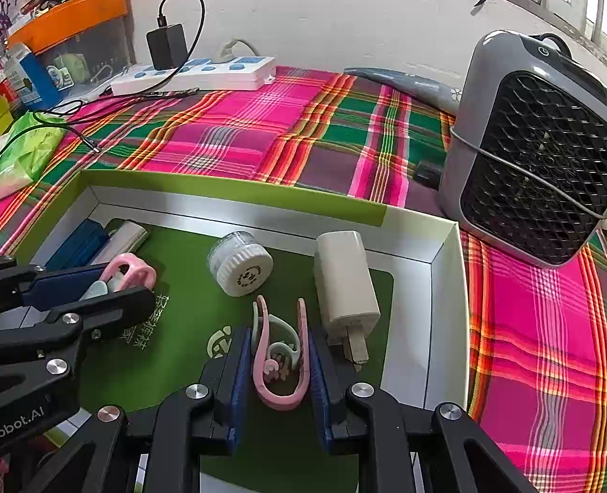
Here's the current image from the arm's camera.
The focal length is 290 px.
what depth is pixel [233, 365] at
approximately 8.8 cm
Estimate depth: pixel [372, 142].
approximately 23.9 cm
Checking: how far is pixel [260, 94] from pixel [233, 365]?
approximately 30.3 cm
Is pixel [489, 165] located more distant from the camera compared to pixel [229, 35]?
no
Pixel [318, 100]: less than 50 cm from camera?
yes
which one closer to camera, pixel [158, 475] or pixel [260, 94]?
pixel [158, 475]
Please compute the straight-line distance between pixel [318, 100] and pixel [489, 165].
approximately 21.5 cm
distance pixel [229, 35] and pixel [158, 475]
approximately 61.7 cm
